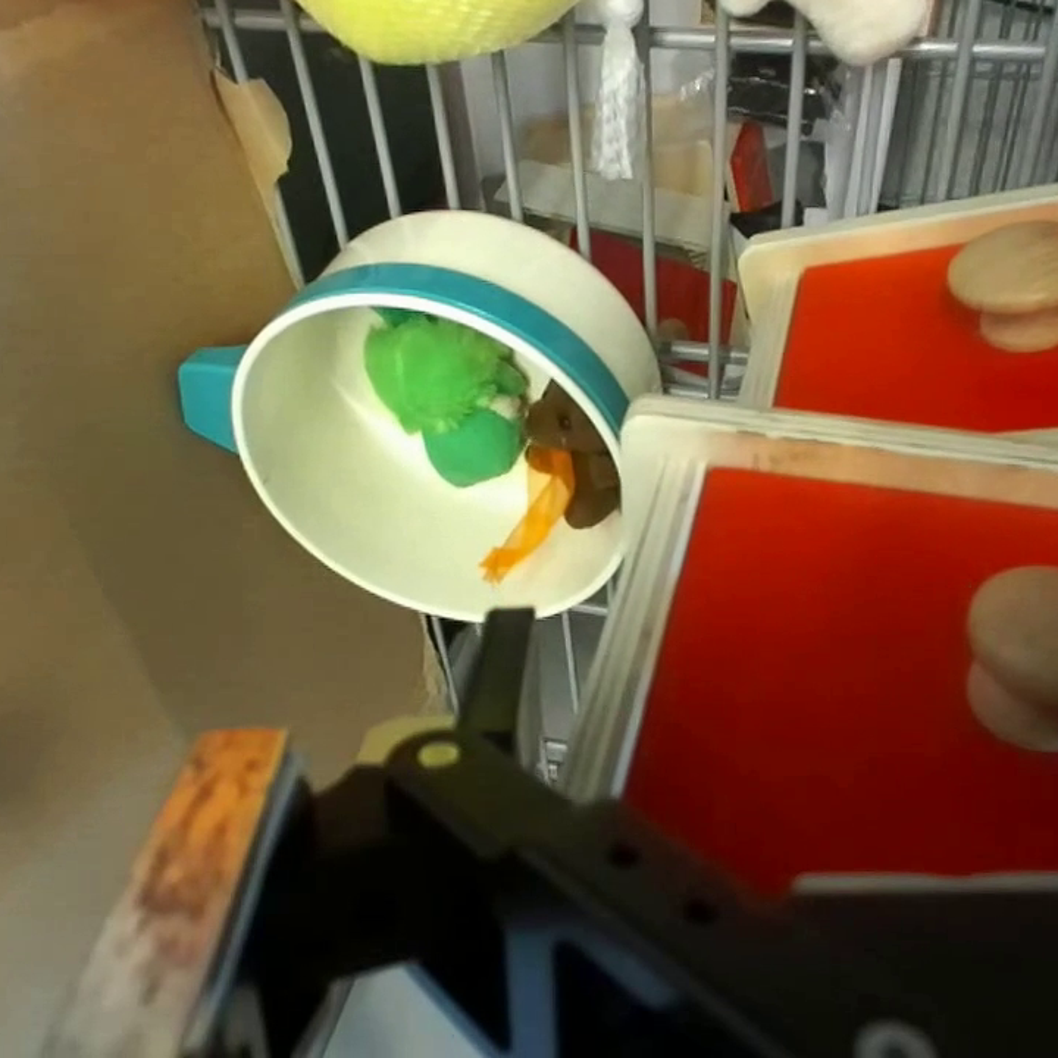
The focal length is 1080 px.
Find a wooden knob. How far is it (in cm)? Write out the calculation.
Position in the image: (1045, 648)
Endpoints: (1052, 753), (1056, 568)
Apparent size = √((1056 − 1052)² + (753 − 568)²) = 185 px
True size ≈ 2.7 cm
Depth = focal length × true size / apparent size = 1080 × 2.7 / 185 = 15.8 cm
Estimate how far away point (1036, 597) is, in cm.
15.7
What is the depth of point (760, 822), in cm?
15.5
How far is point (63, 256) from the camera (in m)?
0.293
